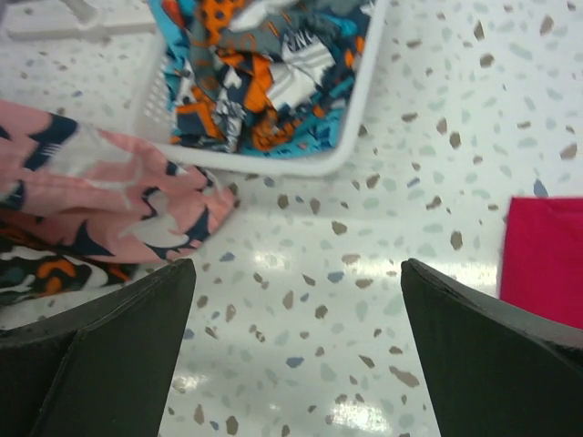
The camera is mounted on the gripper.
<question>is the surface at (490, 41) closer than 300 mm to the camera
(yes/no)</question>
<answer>No</answer>
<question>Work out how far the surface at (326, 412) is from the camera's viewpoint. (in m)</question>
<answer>0.369 m</answer>
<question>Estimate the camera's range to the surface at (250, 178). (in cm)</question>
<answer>46.4 cm</answer>
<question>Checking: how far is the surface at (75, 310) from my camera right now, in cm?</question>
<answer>9.1 cm</answer>
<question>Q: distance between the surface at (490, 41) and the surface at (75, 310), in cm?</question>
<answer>51.9 cm</answer>
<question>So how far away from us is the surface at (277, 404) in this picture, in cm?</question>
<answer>38.2 cm</answer>
